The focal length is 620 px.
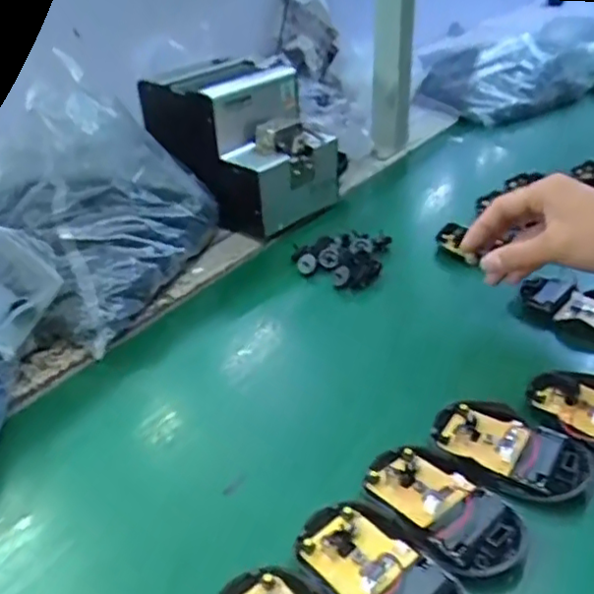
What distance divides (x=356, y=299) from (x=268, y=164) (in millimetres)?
172

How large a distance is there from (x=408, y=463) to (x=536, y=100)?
837mm

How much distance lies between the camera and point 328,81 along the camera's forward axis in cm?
101.9

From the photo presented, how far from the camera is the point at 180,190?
616 millimetres

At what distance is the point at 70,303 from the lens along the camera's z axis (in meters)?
0.510

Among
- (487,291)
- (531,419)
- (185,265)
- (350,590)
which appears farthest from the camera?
(185,265)

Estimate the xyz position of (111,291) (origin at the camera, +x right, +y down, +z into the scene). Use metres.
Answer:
(-0.153, -0.004, 0.516)

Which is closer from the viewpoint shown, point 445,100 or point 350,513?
point 350,513

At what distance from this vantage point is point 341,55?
102.1 cm

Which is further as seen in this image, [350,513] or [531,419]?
[531,419]

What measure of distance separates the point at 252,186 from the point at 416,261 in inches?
7.19

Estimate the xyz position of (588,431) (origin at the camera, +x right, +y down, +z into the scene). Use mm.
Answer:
(188, 87, 402)

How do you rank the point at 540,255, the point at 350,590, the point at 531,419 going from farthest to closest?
the point at 540,255 → the point at 531,419 → the point at 350,590

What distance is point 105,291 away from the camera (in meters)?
0.511

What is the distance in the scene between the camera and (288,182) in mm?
661

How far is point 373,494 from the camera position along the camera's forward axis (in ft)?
1.206

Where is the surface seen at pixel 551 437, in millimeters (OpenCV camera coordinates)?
(159, 88, 391)

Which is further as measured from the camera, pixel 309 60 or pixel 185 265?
pixel 309 60

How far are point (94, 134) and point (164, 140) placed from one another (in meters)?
0.163

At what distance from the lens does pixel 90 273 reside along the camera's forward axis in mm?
512

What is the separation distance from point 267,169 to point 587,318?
0.327 meters

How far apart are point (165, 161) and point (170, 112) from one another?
9.3 centimetres

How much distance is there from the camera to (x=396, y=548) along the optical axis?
336mm
